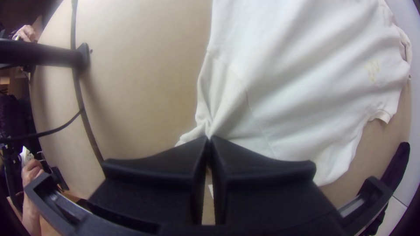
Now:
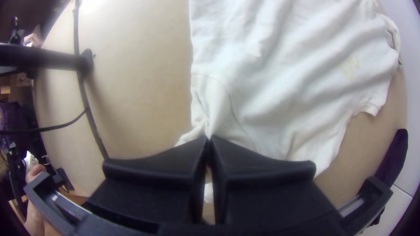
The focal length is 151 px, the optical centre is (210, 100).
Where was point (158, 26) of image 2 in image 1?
[162, 21]
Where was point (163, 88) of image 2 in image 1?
[165, 90]
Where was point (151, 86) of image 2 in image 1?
[152, 87]
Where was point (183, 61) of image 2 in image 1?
[189, 61]
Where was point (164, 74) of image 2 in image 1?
[167, 75]
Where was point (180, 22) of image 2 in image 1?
[187, 17]
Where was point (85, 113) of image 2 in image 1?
[79, 114]
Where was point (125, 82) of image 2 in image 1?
[123, 82]
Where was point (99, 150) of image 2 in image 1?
[93, 152]
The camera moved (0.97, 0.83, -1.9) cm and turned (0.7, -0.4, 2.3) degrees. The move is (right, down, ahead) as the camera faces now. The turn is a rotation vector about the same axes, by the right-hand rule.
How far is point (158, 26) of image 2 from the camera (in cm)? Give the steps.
Match in image 1: (162, 21)
Lens distortion: too large to triangulate
Depth by eye ~ 17.9 cm
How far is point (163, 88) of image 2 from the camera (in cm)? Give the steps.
Match in image 1: (165, 90)
Lens distortion: small
Without the rotation = (165, 90) rotated by (-0.7, 0.4, -2.3) degrees = (166, 94)
Disparity in y = 94 - 88 = 6 px, too small to triangulate
Depth by eye ~ 18.3 cm
